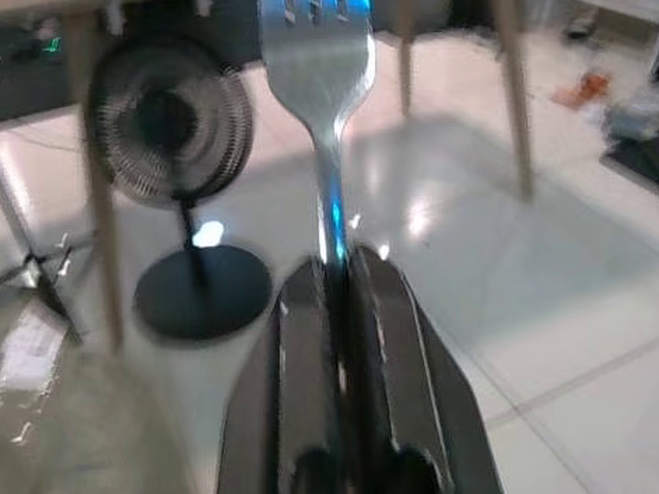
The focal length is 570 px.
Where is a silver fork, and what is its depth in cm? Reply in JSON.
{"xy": [318, 55], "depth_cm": 12.6}
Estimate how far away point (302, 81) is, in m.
0.12
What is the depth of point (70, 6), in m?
0.81
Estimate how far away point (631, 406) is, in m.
0.95
